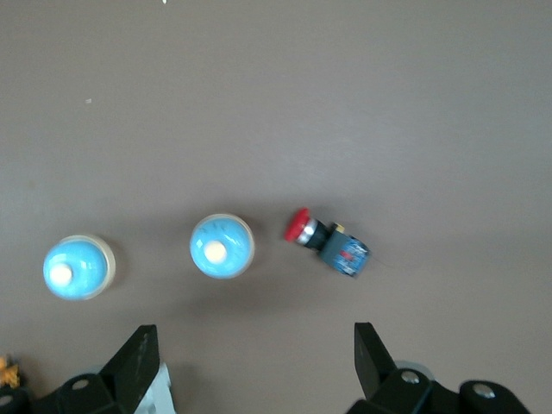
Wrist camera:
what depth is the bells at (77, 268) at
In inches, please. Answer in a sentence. The photo places the bells at (77, 268) at a depth of 12.3 inches.
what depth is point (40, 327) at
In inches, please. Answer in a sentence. The photo places point (40, 327) at a depth of 13.9 inches.
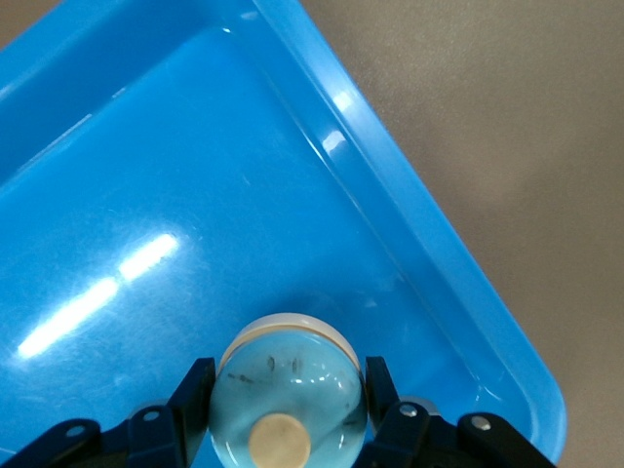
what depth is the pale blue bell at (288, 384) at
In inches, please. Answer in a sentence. The photo places the pale blue bell at (288, 384) at a depth of 4.7 inches.
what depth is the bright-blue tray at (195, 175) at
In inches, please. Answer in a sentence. The photo places the bright-blue tray at (195, 175) at a depth of 6.9 inches.
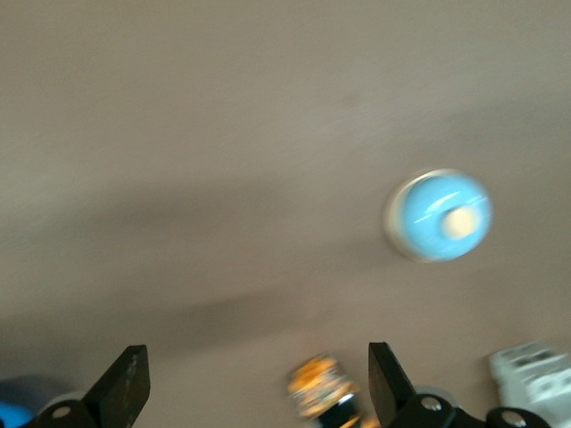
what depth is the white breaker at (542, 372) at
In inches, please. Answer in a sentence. The photo places the white breaker at (542, 372) at a depth of 10.1 inches.
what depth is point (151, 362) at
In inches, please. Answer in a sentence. The photo places point (151, 362) at a depth of 10.7 inches.
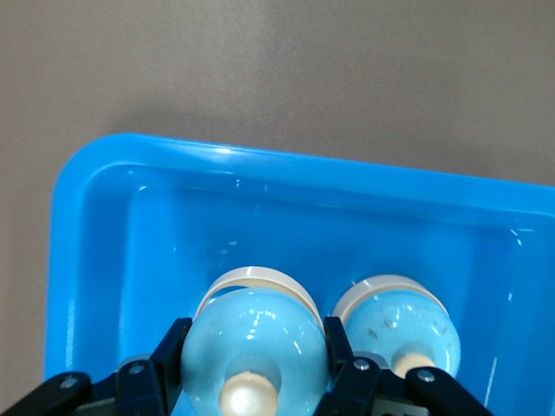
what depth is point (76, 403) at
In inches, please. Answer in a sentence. The photo places point (76, 403) at a depth of 3.9 inches.
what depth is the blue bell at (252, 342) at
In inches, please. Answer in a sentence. The photo places the blue bell at (252, 342) at a depth of 4.6 inches.
